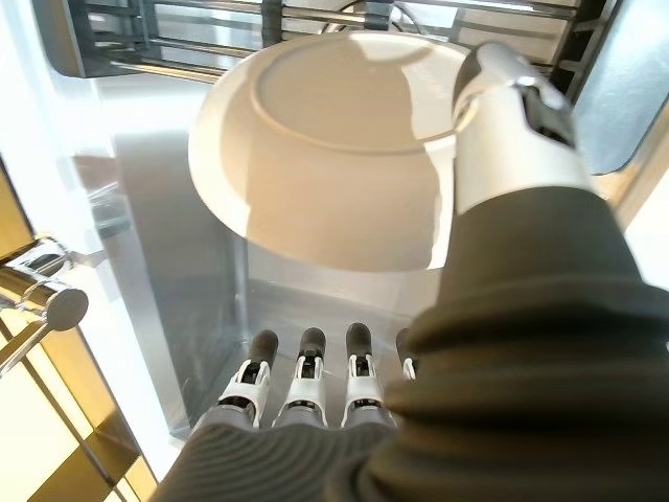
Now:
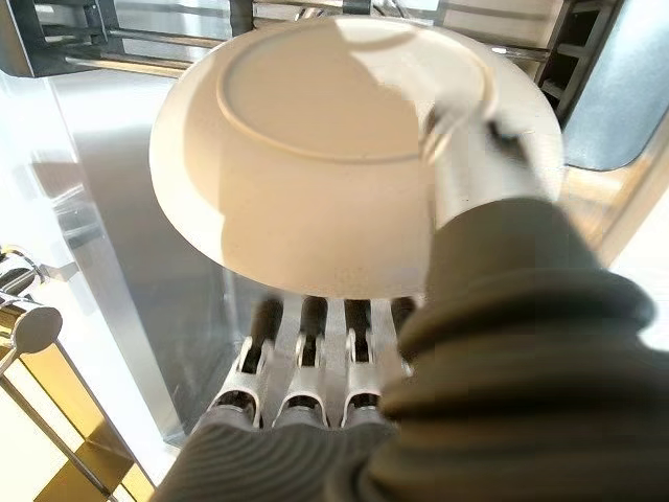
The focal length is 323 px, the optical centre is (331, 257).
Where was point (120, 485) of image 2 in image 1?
[124, 479]
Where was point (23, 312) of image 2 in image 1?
[54, 292]
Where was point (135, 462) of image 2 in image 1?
[140, 455]
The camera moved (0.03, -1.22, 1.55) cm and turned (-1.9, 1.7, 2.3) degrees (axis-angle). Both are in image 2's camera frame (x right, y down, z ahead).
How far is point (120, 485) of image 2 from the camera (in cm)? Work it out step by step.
In image 1: (124, 479)
Lens distortion: small
Corrected for the turn = (124, 479) rotated by (1.9, -1.7, -2.3) degrees = (124, 476)
Shift in y = 476 - 485 = -9 px, too small to triangulate
Depth ≈ 55.7 cm
